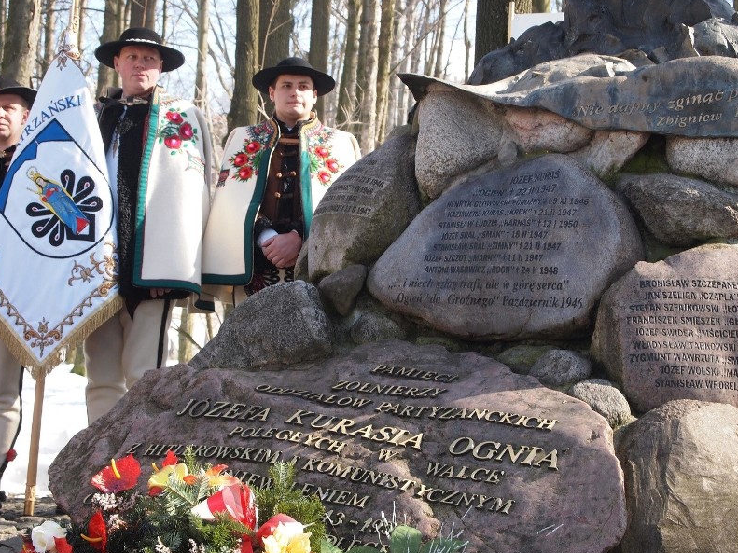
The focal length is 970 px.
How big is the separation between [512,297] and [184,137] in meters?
2.25

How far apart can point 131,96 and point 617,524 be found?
360 centimetres

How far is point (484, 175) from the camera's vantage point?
4126mm

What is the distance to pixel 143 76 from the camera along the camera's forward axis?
5.17 meters

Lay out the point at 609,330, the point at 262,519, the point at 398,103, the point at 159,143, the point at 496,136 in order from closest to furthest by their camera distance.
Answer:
the point at 262,519
the point at 609,330
the point at 496,136
the point at 159,143
the point at 398,103

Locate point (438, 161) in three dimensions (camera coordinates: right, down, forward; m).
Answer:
(0.30, -0.50, 4.20)

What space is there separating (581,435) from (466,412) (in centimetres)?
40

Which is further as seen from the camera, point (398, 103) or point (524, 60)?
point (398, 103)

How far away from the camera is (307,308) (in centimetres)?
388

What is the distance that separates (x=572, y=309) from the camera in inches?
140

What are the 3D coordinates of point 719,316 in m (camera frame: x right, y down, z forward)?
(1.20, 0.14, 3.31)

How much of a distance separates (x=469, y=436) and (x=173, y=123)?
2.79 metres

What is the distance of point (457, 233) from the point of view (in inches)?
156

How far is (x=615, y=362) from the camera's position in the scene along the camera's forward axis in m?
3.36

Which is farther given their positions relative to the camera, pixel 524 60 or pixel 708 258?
pixel 524 60

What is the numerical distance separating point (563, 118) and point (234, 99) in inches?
196

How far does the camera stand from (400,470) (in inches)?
119

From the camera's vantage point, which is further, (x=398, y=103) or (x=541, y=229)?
(x=398, y=103)

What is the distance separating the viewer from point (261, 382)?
11.8 ft

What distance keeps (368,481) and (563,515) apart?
614mm

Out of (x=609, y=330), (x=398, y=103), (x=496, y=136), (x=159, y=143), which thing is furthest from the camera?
(x=398, y=103)

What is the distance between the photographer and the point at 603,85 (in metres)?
3.91

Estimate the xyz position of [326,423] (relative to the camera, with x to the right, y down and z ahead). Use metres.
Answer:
(-0.14, 0.50, 3.28)
